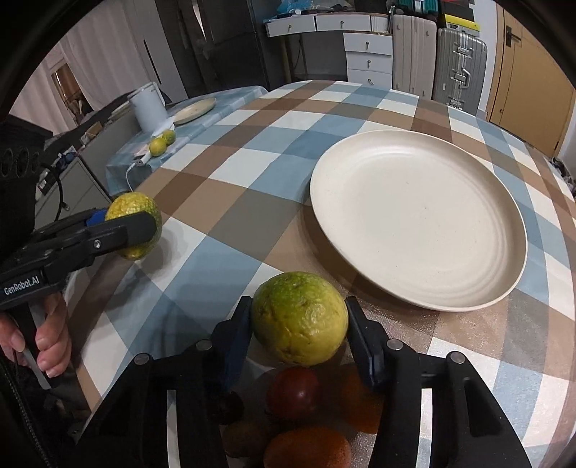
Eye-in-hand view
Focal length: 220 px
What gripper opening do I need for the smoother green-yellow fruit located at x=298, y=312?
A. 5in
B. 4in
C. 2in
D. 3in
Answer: C
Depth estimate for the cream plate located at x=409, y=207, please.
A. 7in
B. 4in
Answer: A
